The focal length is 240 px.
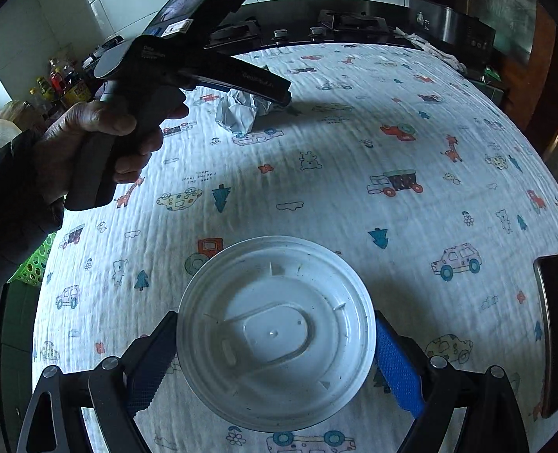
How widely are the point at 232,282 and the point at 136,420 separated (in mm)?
147

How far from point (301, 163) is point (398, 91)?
223 mm

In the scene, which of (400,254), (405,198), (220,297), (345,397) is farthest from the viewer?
(405,198)

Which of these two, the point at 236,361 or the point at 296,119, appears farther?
the point at 296,119

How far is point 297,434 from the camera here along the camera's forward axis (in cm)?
10.7

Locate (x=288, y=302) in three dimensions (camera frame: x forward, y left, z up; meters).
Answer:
(0.114, -0.005, -0.037)

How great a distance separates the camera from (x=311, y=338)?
10.4 cm

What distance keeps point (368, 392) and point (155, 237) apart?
21.3 centimetres

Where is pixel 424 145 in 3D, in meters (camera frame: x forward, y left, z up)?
(0.220, -0.160, 0.093)

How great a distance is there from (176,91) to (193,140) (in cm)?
12.7

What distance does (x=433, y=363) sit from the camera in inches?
2.48

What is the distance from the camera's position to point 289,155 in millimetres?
231

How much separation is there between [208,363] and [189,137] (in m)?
0.269

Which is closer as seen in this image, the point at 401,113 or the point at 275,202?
the point at 275,202

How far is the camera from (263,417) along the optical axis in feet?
0.269

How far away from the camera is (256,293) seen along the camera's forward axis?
11.7cm

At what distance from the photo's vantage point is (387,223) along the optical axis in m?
0.177

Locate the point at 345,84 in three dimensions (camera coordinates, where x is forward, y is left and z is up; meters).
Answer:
(0.305, -0.099, 0.214)

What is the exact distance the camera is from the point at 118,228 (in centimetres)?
21.7

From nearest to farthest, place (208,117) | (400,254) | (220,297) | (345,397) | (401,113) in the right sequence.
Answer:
(345,397), (220,297), (400,254), (401,113), (208,117)

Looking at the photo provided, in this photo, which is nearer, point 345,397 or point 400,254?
point 345,397

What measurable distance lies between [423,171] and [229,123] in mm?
209

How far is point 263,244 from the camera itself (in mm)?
122
